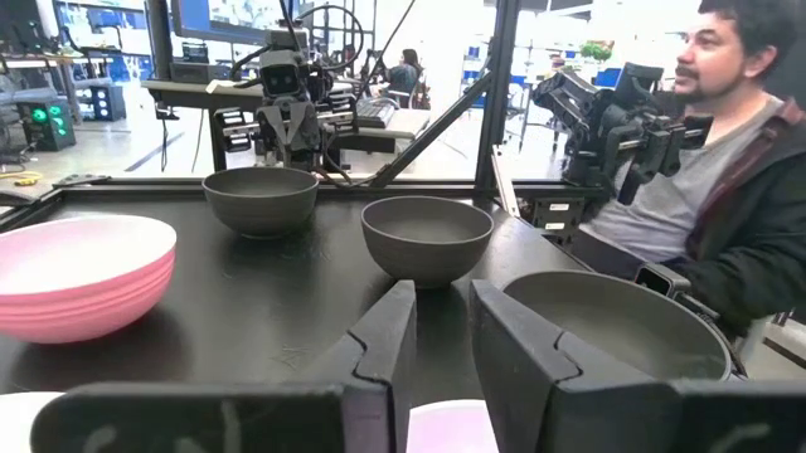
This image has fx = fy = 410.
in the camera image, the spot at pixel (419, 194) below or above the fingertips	above
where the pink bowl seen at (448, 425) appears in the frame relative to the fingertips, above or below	below
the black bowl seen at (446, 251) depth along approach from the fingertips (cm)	26.4
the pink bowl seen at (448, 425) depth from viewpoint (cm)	21.0
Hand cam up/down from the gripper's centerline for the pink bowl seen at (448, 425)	down
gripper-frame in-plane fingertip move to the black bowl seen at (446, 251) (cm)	right by 2.7 / down by 9.6
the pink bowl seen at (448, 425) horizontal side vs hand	right
